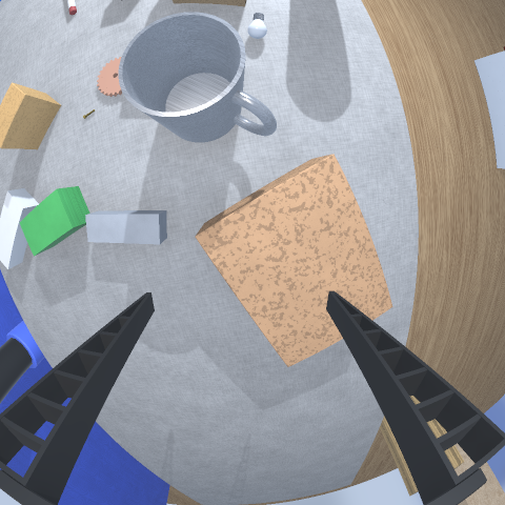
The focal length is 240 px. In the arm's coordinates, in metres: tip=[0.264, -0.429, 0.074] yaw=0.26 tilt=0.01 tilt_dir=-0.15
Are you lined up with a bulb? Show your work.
Bulb: pixel (258, 26)
Where the gripper would land: (239, 263)
Offset right in the image ≈ 0.024 m
Offset up in the image ≈ 0.242 m
Image right, in the arm's axes = (cos(yaw), sin(yaw)) = (cos(0.26), sin(0.26)) = (0.966, 0.257)
Image up, in the arm's axes = (-sin(yaw), cos(yaw)) = (-0.257, 0.966)
Move = offset right · image right + offset up · image up = 0.024 · (0.966, 0.257) + 0.242 · (-0.257, 0.966) = (-0.039, 0.240) m
Goal = tip + move = (0.264, -0.429) + (-0.039, 0.240) = (0.225, -0.189) m
Distance to move = √((-0.039)² + 0.240²) = 0.243 m
Lined up (within 0.02 m)? 0.243 ≥ 0.02, so no
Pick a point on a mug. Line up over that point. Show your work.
Mug: pixel (192, 77)
Where the gripper would land: (239, 263)
Offset right in the image ≈ -0.046 m
Offset up in the image ≈ 0.185 m
Image right, in the arm's axes = (cos(yaw), sin(yaw)) = (cos(0.26), sin(0.26)) = (0.966, 0.257)
Image up, in the arm's axes = (-sin(yaw), cos(yaw)) = (-0.257, 0.966)
Move = offset right · image right + offset up · image up = -0.046 · (0.966, 0.257) + 0.185 · (-0.257, 0.966) = (-0.092, 0.167) m
Goal = tip + move = (0.264, -0.429) + (-0.092, 0.167) = (0.172, -0.262) m
Distance to move = √((-0.092)² + 0.167²) = 0.191 m
Lined up to begin with (within 0.02 m)? 0.191 ≥ 0.02, so no
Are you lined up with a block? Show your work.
Block: pixel (127, 226)
Where the gripper would land: (239, 263)
Offset right in the image ≈ -0.113 m
Offset up in the image ≈ 0.028 m
Image right, in the arm's axes = (cos(yaw), sin(yaw)) = (cos(0.26), sin(0.26)) = (0.966, 0.257)
Image up, in the arm's axes = (-sin(yaw), cos(yaw)) = (-0.257, 0.966)
Move = offset right · image right + offset up · image up = -0.113 · (0.966, 0.257) + 0.028 · (-0.257, 0.966) = (-0.116, -0.002) m
Goal = tip + move = (0.264, -0.429) + (-0.116, -0.002) = (0.148, -0.431) m
Distance to move = √((-0.116)² + (-0.002)²) = 0.116 m
Lined up (within 0.02 m)? 0.116 ≥ 0.02, so no
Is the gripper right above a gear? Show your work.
Gear: pixel (109, 79)
Where the gripper would land: (239, 263)
Offset right in the image ≈ -0.143 m
Offset up in the image ≈ 0.201 m
Image right, in the arm's axes = (cos(yaw), sin(yaw)) = (cos(0.26), sin(0.26)) = (0.966, 0.257)
Image up, in the arm's axes = (-sin(yaw), cos(yaw)) = (-0.257, 0.966)
Move = offset right · image right + offset up · image up = -0.143 · (0.966, 0.257) + 0.201 · (-0.257, 0.966) = (-0.190, 0.157) m
Goal = tip + move = (0.264, -0.429) + (-0.190, 0.157) = (0.074, -0.272) m
Distance to move = √((-0.190)² + 0.157²) = 0.246 m
Lined up (within 0.02 m)? 0.246 ≥ 0.02, so no
